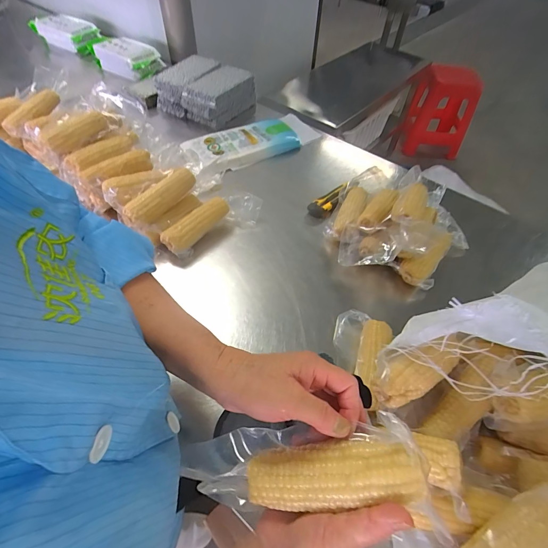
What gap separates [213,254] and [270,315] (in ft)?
0.587

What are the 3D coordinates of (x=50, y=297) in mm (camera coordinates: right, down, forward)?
(-125, 13, 178)

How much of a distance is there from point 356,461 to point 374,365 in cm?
17.4

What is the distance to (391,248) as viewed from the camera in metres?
0.575

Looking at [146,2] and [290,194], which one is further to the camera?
[146,2]

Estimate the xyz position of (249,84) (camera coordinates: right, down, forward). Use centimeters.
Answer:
(-7.1, -54.6, 91.5)

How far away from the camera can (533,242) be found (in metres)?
0.740

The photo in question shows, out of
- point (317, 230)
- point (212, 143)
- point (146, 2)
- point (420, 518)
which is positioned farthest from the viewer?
point (146, 2)

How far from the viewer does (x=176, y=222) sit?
59.5 centimetres

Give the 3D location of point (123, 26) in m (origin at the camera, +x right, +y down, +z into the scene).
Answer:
(-0.579, -0.952, 1.225)

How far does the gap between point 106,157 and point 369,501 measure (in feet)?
2.426

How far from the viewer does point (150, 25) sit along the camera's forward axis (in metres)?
1.131

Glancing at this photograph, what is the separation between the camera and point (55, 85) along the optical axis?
838 millimetres

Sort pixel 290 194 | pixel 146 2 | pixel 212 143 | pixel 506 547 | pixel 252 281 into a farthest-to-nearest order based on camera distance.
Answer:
pixel 146 2 → pixel 212 143 → pixel 290 194 → pixel 252 281 → pixel 506 547

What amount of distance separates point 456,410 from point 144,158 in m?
0.711

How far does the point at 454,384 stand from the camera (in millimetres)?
369

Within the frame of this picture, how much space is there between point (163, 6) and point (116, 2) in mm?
207

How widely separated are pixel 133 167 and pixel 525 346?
69.3 cm

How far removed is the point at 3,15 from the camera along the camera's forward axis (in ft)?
5.570

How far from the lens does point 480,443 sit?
1.355ft

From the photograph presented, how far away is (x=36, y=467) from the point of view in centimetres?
15.2

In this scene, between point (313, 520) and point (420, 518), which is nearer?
point (313, 520)

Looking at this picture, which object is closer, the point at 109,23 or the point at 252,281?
the point at 252,281
